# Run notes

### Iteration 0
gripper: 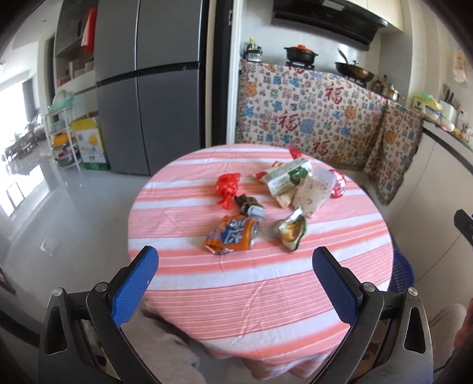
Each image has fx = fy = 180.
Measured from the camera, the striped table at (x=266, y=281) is 270 mm away.
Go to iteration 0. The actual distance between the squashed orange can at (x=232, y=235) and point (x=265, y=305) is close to 122 mm.

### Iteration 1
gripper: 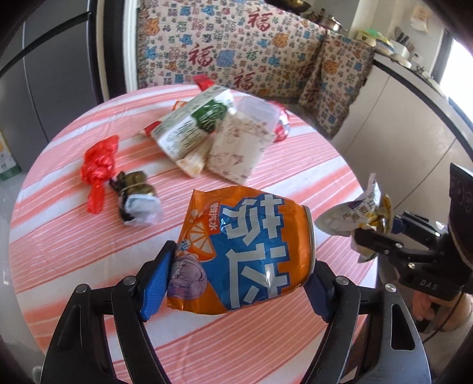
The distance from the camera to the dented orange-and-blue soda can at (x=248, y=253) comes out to 83 mm.
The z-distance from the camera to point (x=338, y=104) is 806 mm.
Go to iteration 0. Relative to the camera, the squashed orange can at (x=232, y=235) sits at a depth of 286 mm.
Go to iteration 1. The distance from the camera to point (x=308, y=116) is 1035 mm.

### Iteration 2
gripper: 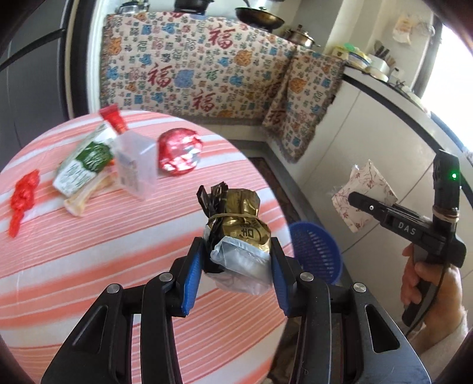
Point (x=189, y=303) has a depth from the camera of 72 mm.
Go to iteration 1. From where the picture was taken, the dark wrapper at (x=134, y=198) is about 173 mm away.
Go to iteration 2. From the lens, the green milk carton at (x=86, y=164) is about 193 mm away.

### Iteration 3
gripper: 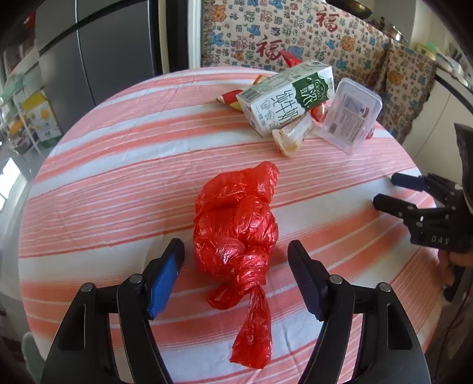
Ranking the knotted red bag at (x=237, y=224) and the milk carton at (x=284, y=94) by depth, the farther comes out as the milk carton.
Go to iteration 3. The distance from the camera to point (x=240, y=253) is 90 mm.
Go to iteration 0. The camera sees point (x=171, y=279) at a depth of 258 mm.
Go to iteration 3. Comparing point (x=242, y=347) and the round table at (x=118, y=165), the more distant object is the round table at (x=118, y=165).
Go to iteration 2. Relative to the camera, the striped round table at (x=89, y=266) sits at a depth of 162 mm.
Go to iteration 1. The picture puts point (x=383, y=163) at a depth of 666 mm.
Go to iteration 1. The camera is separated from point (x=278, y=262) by 79 mm.
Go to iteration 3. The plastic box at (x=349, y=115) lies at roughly 167 mm from the camera.
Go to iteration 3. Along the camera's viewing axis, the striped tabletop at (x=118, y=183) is 153 mm out.
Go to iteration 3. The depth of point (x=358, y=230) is 141 mm.
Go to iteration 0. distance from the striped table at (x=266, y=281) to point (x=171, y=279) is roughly 150 mm
